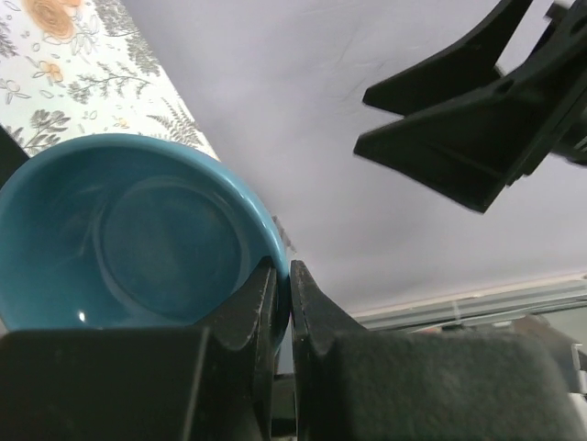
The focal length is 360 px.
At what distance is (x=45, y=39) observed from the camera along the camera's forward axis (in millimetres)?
270

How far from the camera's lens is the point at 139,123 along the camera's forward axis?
347mm

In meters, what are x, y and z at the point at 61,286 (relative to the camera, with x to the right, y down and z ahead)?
(-0.099, 0.027, 0.157)

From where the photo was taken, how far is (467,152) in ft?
0.633

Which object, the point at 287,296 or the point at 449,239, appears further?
the point at 449,239

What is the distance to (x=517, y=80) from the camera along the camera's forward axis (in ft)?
0.539

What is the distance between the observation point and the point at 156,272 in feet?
0.568

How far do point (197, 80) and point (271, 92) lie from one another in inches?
3.67

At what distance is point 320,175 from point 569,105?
1.246ft

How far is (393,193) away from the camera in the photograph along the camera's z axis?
1.761ft

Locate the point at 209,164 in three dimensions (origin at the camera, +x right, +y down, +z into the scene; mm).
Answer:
(-25, -19, 119)

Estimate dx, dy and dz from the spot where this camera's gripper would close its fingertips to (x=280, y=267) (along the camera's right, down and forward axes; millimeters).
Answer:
(-1, -2, -19)

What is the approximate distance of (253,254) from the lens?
0.160 m

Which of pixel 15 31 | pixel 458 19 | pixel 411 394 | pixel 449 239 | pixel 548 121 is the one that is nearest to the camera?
pixel 411 394

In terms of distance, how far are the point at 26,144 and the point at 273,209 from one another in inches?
14.99

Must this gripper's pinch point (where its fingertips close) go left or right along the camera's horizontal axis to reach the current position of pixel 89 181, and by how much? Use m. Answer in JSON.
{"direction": "left", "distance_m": 0.078}

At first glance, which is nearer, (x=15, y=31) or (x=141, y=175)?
(x=141, y=175)

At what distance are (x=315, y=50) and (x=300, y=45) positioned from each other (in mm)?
18

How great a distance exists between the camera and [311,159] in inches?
20.18

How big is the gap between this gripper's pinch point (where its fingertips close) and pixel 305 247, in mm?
484

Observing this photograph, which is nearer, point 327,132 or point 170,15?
point 170,15

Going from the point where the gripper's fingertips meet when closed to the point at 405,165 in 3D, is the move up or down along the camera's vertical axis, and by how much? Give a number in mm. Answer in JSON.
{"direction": "up", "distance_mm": 51}

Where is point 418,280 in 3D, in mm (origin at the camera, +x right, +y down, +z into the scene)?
(243, 104, 658)

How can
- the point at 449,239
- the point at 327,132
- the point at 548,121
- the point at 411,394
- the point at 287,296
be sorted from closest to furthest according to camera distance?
the point at 411,394
the point at 287,296
the point at 548,121
the point at 327,132
the point at 449,239

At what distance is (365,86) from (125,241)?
368 millimetres

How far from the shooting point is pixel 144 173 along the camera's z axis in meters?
0.149

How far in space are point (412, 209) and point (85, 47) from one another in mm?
460
